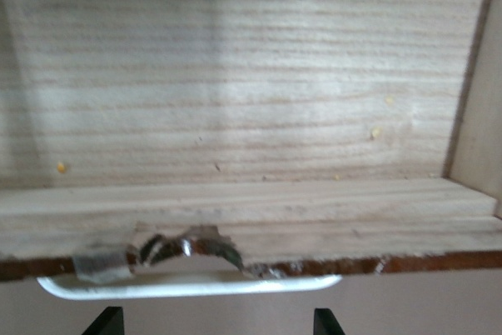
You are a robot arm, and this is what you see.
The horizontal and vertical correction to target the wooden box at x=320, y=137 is 6 centimeters to the right and 10 centimeters up.
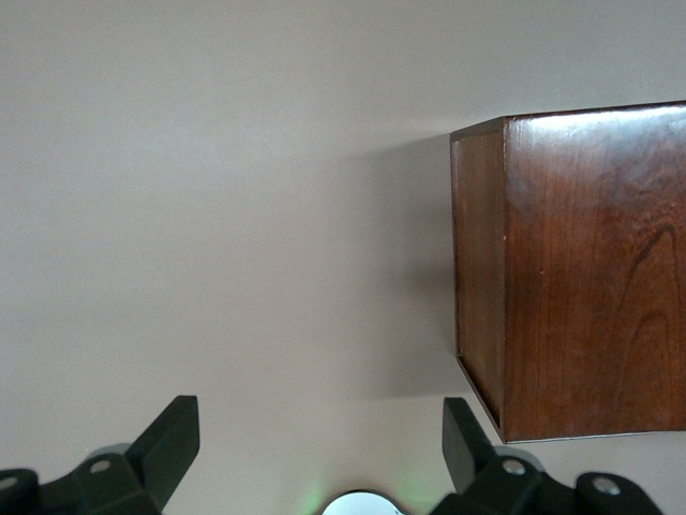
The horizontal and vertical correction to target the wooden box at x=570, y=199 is 22 centimeters to the right and 10 centimeters up.
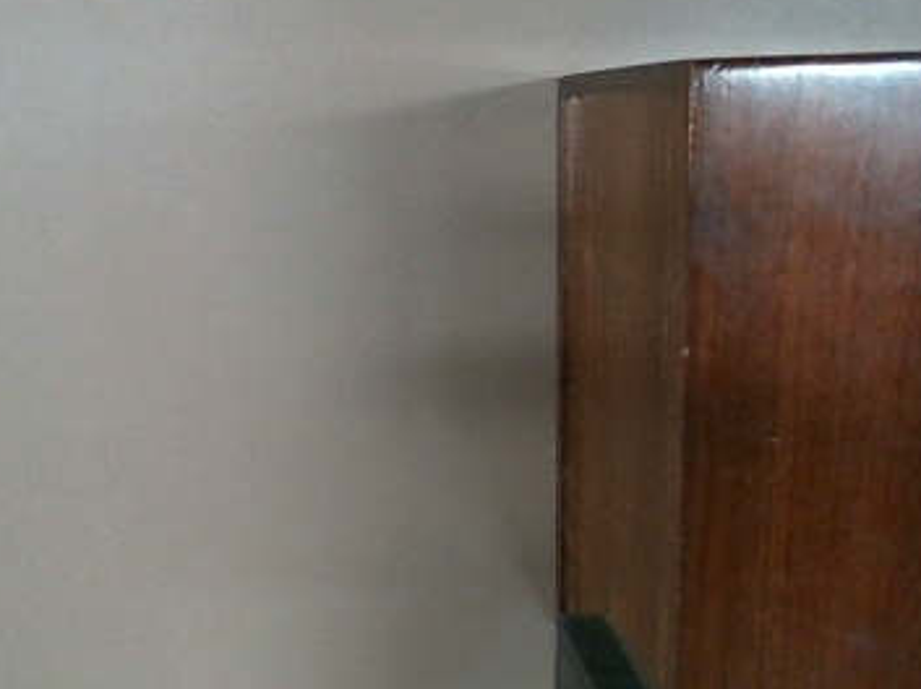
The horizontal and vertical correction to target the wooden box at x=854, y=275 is 22 centimeters to the right and 5 centimeters up.
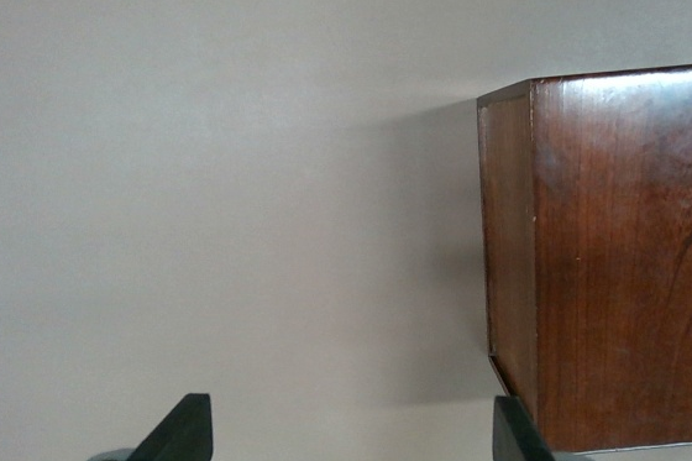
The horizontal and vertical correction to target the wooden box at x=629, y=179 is 21 centimeters to the right and 9 centimeters up.
